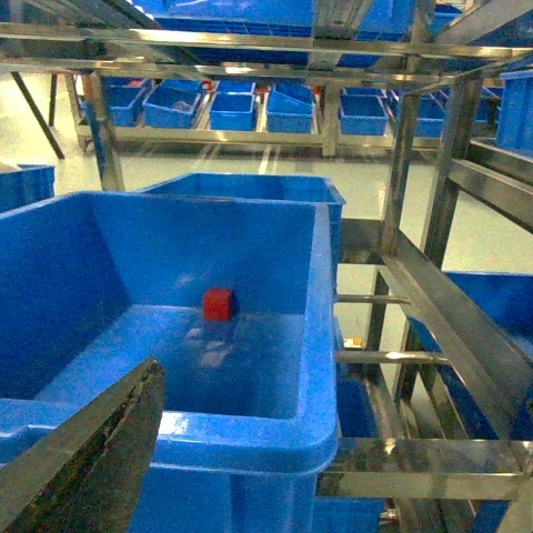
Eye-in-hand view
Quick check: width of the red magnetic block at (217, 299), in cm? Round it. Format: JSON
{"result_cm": 4}

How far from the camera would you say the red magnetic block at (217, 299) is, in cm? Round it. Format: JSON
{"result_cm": 63}

